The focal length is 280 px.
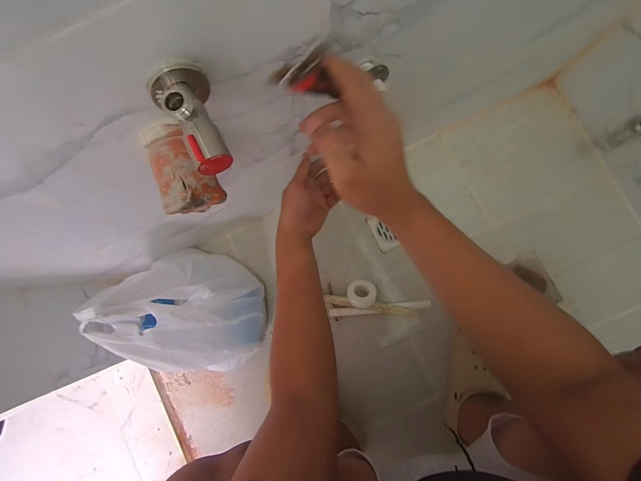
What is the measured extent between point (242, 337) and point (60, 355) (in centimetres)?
30.5

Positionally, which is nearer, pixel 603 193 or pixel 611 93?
pixel 611 93

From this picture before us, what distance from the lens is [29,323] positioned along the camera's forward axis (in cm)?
47.6

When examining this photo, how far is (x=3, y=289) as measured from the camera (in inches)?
17.38

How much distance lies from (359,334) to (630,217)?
0.690 m

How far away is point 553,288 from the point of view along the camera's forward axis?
645 mm

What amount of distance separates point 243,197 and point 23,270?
1.224 feet

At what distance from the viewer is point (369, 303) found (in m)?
0.648

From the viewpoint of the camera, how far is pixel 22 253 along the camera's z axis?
445 millimetres

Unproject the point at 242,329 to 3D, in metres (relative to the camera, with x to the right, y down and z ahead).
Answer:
(-0.164, 0.188, 0.589)

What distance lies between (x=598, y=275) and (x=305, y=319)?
0.722 metres

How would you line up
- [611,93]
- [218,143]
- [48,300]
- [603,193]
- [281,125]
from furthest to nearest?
1. [603,193]
2. [611,93]
3. [48,300]
4. [281,125]
5. [218,143]

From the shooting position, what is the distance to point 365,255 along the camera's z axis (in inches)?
27.23

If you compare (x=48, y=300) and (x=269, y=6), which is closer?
(x=269, y=6)

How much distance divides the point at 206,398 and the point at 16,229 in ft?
1.691

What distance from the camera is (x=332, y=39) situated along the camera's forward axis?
26.0 centimetres

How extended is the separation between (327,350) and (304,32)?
1.238 ft

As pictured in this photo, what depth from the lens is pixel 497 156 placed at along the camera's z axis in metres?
0.686

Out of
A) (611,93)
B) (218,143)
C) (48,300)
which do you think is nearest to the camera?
(218,143)

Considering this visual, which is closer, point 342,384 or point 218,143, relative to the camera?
point 218,143

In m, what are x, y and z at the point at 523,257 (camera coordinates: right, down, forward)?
(0.485, 0.041, 0.667)

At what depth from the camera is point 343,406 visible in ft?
2.118

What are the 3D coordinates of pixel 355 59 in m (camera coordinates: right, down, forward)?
(0.038, -0.194, 0.300)
